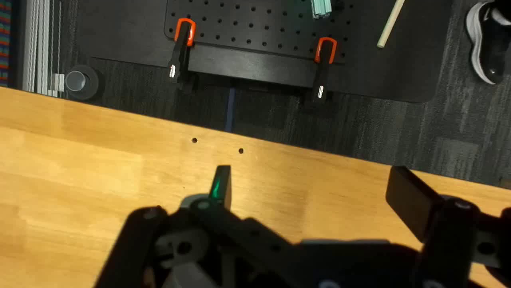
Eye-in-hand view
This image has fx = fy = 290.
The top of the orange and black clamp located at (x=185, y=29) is 2.1 cm above the table.
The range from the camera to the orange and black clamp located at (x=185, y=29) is 47.5 cm.
